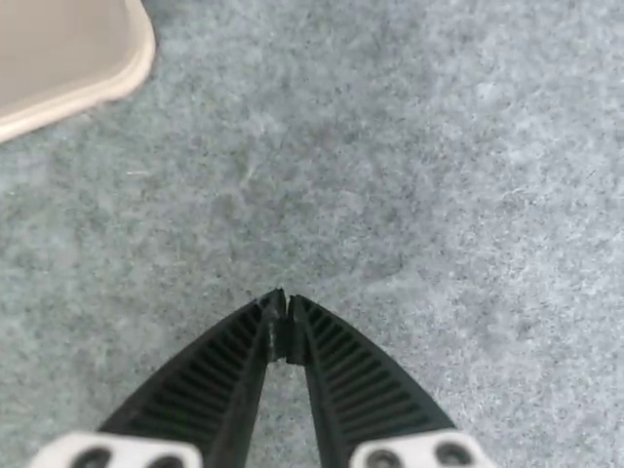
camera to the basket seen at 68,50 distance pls ~12.4 cm.
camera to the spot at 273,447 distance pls ~14.0 cm.
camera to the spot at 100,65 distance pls ~12.8 cm.
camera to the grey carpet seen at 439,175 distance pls ~14.9 cm.
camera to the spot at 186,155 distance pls ~13.7 cm.
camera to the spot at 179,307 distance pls ~13.7 cm.
